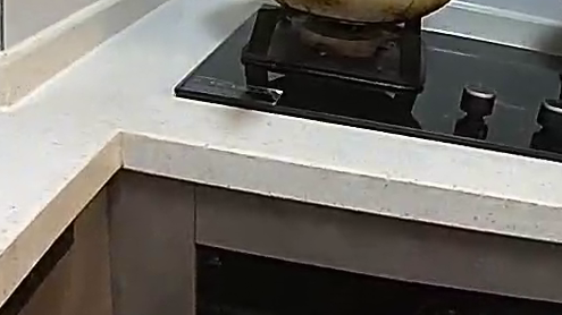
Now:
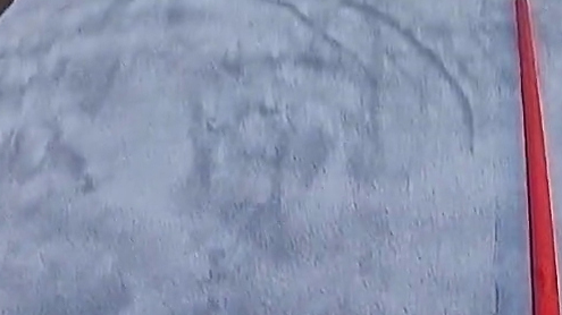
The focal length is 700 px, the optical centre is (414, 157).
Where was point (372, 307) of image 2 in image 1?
out of view
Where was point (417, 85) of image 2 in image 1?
out of view
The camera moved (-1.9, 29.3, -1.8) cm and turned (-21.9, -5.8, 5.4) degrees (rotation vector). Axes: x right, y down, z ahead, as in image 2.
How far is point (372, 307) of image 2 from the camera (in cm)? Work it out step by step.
Match in image 1: out of view, so can't triangulate
Depth by eye ≈ 18.8 cm
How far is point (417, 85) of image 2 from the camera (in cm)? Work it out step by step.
Match in image 1: out of view, so can't triangulate
Depth by eye ≈ 25.2 cm
